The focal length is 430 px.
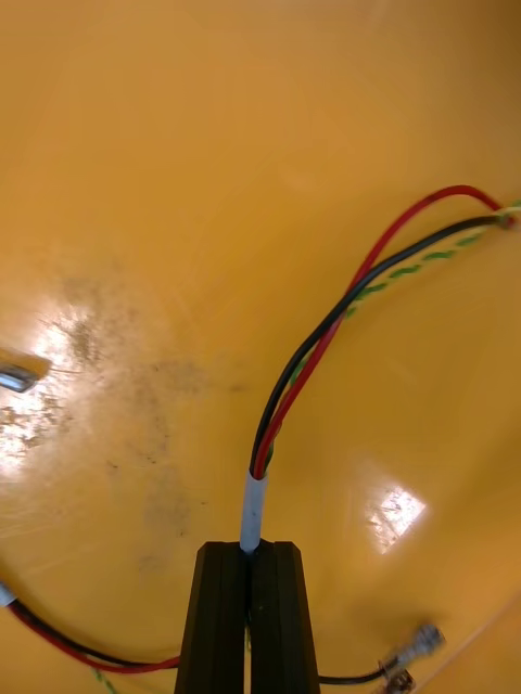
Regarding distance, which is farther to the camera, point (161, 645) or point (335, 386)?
point (161, 645)

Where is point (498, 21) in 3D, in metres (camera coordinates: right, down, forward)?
(0.052, -0.068, 0.089)

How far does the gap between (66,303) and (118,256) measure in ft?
0.06

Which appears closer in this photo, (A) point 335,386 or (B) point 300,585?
(B) point 300,585

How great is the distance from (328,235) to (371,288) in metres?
0.02

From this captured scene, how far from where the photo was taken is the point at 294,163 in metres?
0.10

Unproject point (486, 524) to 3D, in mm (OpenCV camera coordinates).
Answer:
(70, 53, 127)

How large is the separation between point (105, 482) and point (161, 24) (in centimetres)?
11.7

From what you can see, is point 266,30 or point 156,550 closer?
point 266,30

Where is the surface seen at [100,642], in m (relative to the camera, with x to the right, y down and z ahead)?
(-0.052, 0.103, 0.147)

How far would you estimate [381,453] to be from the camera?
0.12 meters

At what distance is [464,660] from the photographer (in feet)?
0.46

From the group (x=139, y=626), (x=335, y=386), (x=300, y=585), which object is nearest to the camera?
(x=300, y=585)

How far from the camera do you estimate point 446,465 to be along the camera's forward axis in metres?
0.12

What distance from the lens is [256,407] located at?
0.385ft

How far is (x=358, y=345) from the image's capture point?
111mm

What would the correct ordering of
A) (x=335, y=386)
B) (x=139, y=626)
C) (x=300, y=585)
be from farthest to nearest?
(x=139, y=626), (x=335, y=386), (x=300, y=585)

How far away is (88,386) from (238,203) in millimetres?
63

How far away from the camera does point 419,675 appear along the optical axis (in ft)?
0.48

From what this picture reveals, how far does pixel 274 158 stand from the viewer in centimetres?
9.8

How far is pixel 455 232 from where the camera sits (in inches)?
4.02

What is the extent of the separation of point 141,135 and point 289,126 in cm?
3.4
